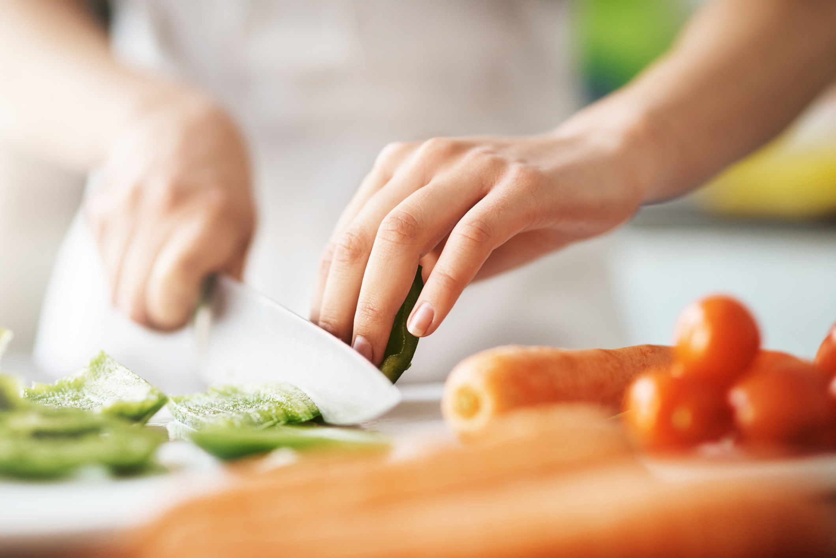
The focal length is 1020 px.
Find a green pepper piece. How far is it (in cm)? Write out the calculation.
Pixel: (283, 438)
Opposite edges: (192, 440), (384, 438)
Span in the image = √((384 − 192)² + (440 − 438)²) = 192 px
Real span ≈ 6.8 cm
Distance from the camera = focal length × real span / span in the image = 1020 × 6.8 / 192 = 36.1 cm
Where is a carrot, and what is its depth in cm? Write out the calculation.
Pixel: (542, 380)
Opposite edges: (443, 396), (670, 358)
Span in the image = √((670 − 443)² + (396 − 358)²) = 230 px
Real span ≈ 8.8 cm
Distance from the camera = focal length × real span / span in the image = 1020 × 8.8 / 230 = 39.0 cm
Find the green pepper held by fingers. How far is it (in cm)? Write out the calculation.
Pixel: (402, 336)
Opposite edges: (392, 382), (419, 265)
Span in the image = √((419 − 392)² + (382 − 265)²) = 120 px
Real span ≈ 5.4 cm
Distance from the camera = focal length × real span / span in the image = 1020 × 5.4 / 120 = 45.9 cm
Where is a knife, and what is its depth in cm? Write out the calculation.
Pixel: (285, 354)
Opposite edges: (198, 310), (394, 406)
Span in the image = √((394 − 198)² + (406 − 310)²) = 218 px
Real span ≈ 10.2 cm
Distance from the camera = focal length × real span / span in the image = 1020 × 10.2 / 218 = 47.7 cm
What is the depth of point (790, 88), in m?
0.625
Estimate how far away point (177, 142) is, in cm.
61.1
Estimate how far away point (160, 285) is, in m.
0.553
